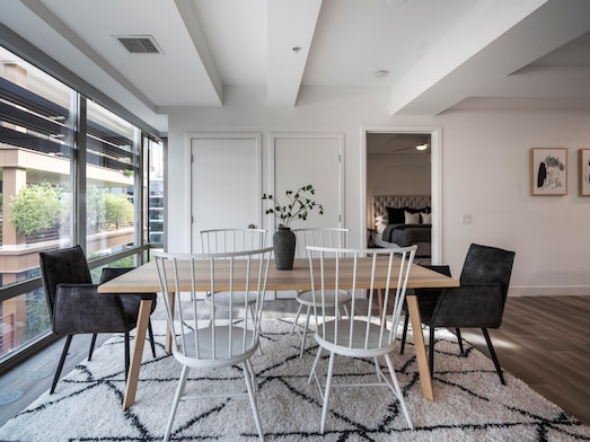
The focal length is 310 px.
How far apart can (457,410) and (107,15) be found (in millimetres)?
3205

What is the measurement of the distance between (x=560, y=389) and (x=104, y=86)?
4.36 metres

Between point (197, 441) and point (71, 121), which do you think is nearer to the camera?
point (197, 441)

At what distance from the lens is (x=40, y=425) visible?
1.53 metres

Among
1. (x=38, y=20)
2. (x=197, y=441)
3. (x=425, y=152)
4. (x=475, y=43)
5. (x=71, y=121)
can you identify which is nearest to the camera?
(x=197, y=441)

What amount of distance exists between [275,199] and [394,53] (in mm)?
1987

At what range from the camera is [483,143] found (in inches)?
159

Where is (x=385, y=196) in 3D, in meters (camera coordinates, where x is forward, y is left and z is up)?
(7.77, -2.20, 0.61)

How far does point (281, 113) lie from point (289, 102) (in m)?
0.21

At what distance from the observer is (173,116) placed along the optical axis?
3.74 metres

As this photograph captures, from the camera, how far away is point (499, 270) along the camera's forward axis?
2.16 metres

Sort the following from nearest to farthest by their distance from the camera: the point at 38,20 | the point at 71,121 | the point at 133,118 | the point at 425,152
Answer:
the point at 38,20, the point at 71,121, the point at 133,118, the point at 425,152

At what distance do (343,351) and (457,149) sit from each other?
11.1 ft

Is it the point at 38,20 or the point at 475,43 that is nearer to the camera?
the point at 38,20

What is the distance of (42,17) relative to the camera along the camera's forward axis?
71.7 inches

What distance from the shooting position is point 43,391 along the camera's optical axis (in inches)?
72.2

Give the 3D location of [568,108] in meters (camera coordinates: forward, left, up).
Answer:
(4.12, -3.47, 1.44)

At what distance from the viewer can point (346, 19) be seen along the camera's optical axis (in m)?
2.40

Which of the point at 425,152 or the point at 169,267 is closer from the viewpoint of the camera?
the point at 169,267

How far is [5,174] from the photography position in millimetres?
2072

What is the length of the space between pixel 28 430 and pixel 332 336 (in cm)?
160

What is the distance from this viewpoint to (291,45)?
2.38 meters

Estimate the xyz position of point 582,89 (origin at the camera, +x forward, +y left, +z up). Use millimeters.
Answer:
(3366, -2987, 1376)
